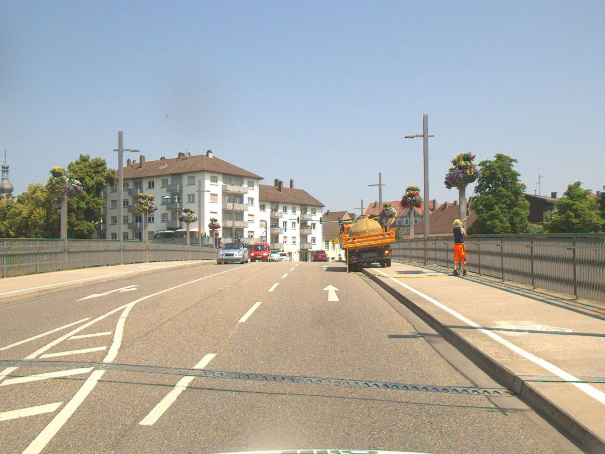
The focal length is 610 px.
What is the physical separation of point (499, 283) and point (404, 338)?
8.68 meters

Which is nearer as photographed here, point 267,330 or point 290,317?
point 267,330

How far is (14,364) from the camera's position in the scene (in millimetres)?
7139

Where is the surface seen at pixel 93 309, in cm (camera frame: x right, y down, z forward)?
(-452, 169, 1317)

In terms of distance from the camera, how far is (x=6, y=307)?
563 inches

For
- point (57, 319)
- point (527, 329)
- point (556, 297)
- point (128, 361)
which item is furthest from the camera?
point (556, 297)

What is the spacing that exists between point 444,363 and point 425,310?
13.5 ft

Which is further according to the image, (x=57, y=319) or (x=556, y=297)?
(x=556, y=297)

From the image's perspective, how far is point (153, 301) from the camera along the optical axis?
47.3 ft

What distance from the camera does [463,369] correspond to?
7274 mm

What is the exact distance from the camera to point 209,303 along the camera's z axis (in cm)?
1369

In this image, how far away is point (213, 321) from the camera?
10885 mm

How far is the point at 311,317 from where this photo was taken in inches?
452

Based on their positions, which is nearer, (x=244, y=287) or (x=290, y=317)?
(x=290, y=317)

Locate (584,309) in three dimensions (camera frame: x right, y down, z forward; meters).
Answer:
(5.06, 1.41, 11.02)

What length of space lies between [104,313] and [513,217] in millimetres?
66556

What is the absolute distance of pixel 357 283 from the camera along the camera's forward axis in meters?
20.5

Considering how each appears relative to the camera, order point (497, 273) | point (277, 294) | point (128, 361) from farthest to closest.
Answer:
point (497, 273) → point (277, 294) → point (128, 361)

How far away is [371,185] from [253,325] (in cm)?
4262

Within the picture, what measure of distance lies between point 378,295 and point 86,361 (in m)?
9.84

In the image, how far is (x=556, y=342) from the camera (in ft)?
26.0

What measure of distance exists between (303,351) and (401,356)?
4.25 ft

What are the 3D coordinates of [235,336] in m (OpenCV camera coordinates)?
(-1.02, 1.58, 9.22)
